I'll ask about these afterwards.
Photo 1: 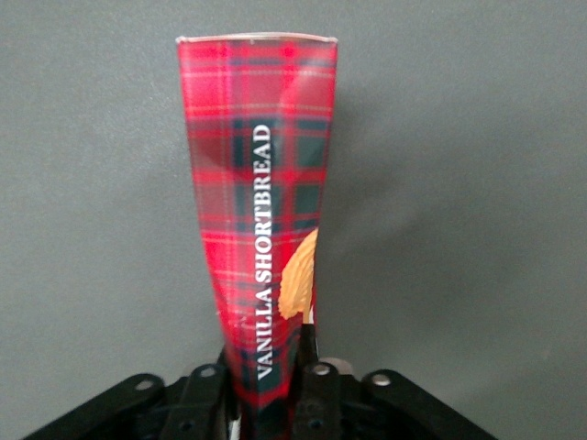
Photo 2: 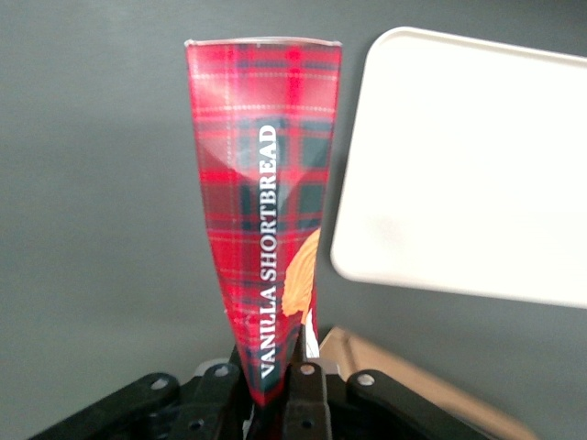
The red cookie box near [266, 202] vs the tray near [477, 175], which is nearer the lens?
The red cookie box

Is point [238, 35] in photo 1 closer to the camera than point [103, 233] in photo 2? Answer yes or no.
Yes

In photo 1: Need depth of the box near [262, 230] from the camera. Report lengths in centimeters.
9.4 cm

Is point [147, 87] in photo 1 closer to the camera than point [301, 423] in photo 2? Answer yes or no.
No

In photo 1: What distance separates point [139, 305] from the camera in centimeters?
21.0 cm

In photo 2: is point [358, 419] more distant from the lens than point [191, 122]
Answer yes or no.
No

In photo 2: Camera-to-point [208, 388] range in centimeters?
10.7 cm

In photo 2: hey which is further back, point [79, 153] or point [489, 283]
Point [489, 283]

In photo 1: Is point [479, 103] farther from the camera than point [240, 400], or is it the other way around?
Point [479, 103]

